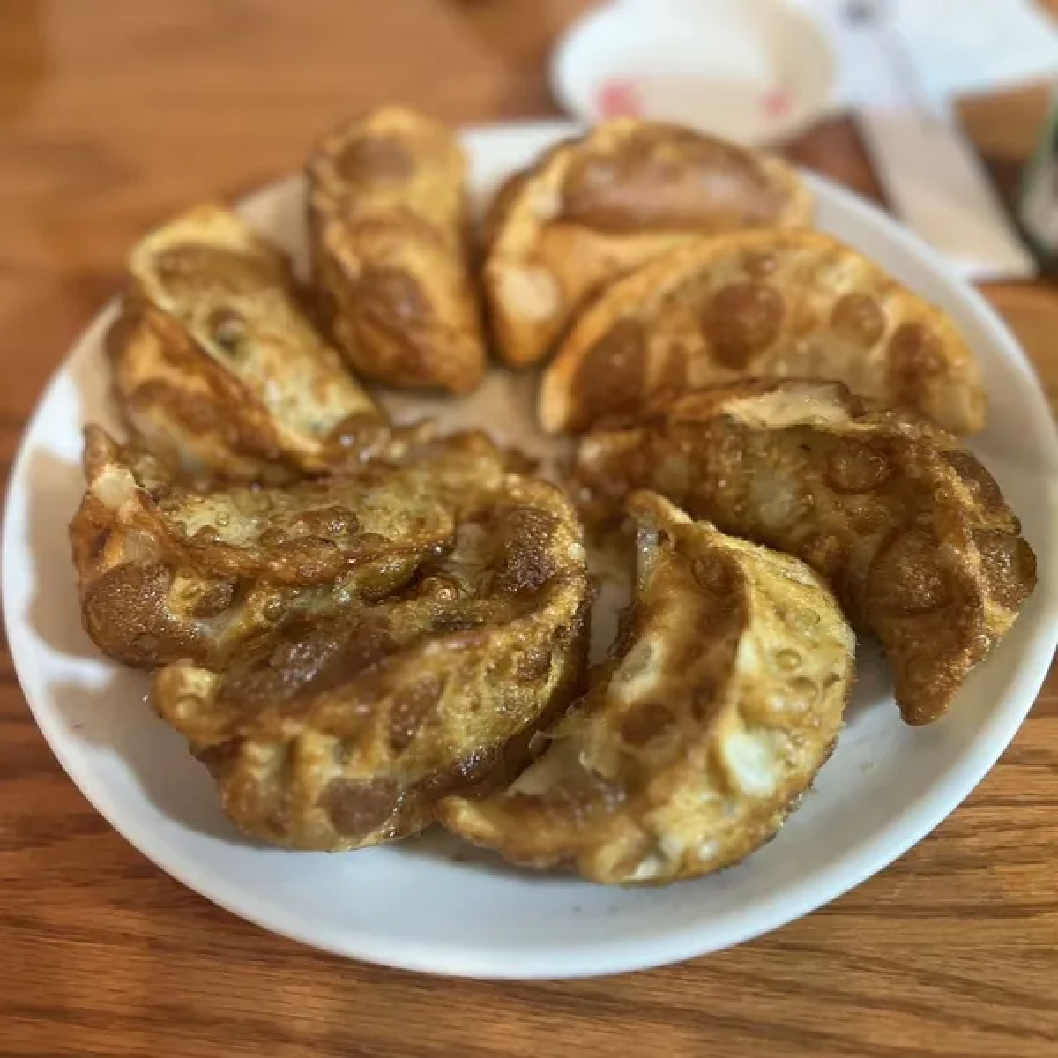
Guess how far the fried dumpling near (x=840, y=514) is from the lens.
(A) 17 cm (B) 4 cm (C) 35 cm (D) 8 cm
C

